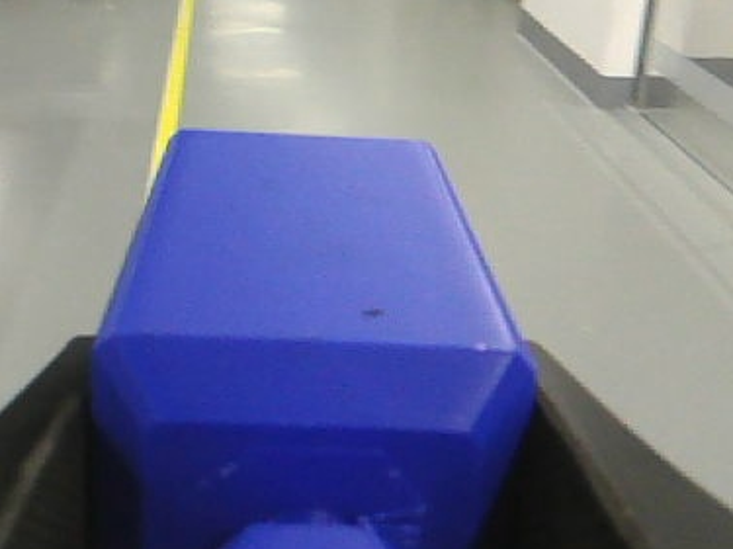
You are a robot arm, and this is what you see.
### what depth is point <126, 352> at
0.099 metres

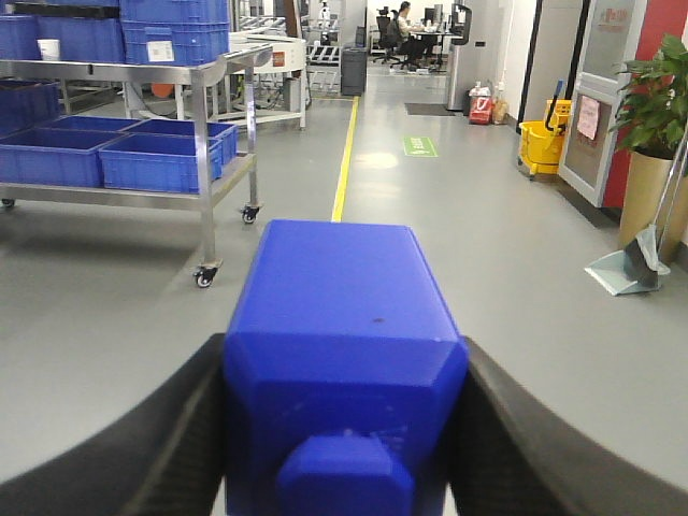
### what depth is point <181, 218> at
2.866 metres

